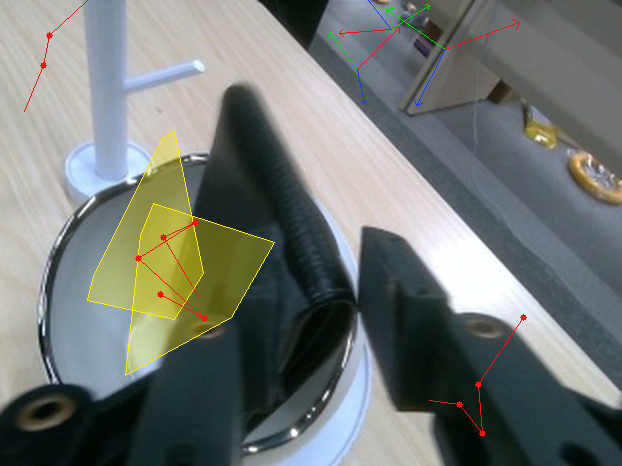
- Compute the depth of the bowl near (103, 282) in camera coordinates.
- 18.6 centimeters.
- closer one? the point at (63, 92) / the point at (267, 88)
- The point at (63, 92).
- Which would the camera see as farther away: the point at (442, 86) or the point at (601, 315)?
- The point at (442, 86).
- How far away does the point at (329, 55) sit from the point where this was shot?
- 179.4 centimeters.
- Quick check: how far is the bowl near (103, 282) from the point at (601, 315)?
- 159.5 centimeters.
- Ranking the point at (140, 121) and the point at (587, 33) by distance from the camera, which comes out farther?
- The point at (587, 33).
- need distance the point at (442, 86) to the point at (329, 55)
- 48.2 centimeters.
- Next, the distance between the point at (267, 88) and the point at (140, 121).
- 13.5 centimeters.
